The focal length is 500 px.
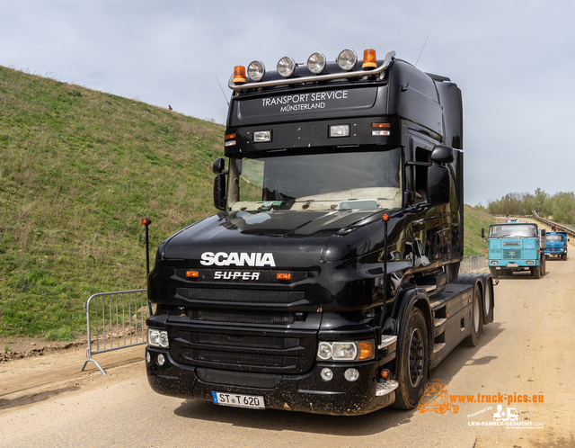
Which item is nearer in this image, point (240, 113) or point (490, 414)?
point (490, 414)

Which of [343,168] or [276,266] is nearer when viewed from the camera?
[276,266]

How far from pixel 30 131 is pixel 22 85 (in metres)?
9.93

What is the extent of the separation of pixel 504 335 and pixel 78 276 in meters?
9.91

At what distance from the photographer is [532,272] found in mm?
23312

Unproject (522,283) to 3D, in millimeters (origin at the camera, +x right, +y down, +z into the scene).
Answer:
(9672, 2460, 20453)

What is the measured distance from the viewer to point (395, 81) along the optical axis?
554cm

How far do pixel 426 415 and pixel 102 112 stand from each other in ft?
104

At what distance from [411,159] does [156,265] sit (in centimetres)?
299

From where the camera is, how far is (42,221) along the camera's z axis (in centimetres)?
1471

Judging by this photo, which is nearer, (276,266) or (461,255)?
(276,266)

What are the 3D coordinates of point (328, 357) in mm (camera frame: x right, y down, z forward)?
(338, 1102, 4105)

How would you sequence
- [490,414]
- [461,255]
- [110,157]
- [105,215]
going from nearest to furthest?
[490,414]
[461,255]
[105,215]
[110,157]

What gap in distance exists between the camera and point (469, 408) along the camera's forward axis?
514cm

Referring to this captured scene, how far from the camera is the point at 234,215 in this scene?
5.55 meters

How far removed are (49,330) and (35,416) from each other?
5087 millimetres

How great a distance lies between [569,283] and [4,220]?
20.3 metres

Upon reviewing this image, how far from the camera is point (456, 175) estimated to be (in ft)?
25.9

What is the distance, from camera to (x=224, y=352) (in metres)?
4.43

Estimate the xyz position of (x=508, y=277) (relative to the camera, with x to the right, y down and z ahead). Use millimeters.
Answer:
(10726, 2589, 24062)

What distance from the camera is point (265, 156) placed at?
5910 mm

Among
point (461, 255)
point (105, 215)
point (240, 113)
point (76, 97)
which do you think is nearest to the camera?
point (240, 113)

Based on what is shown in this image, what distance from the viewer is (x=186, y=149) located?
3219 centimetres
